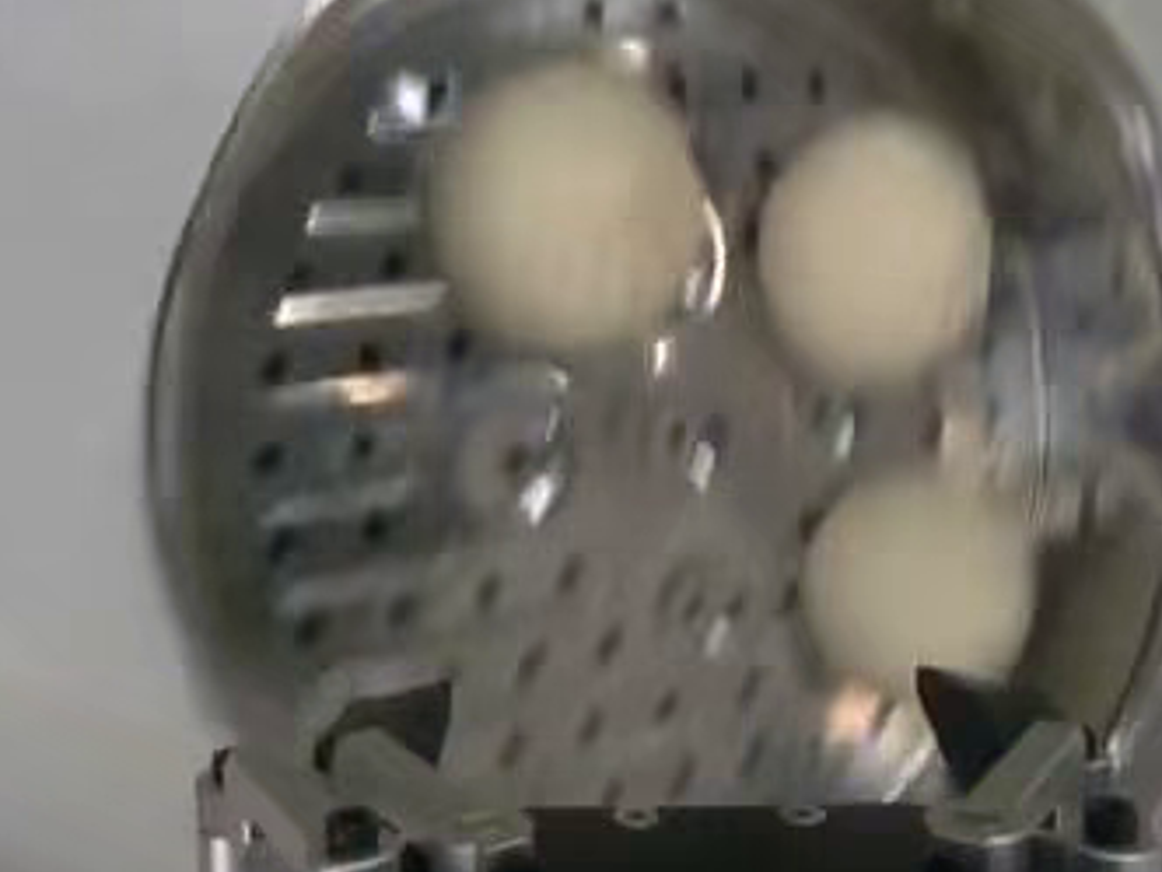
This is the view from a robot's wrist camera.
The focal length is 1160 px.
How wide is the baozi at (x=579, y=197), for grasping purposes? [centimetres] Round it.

7

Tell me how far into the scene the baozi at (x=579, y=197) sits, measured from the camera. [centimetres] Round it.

29

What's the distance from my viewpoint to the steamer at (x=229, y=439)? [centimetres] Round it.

30

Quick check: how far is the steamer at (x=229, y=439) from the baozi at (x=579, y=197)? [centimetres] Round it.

11

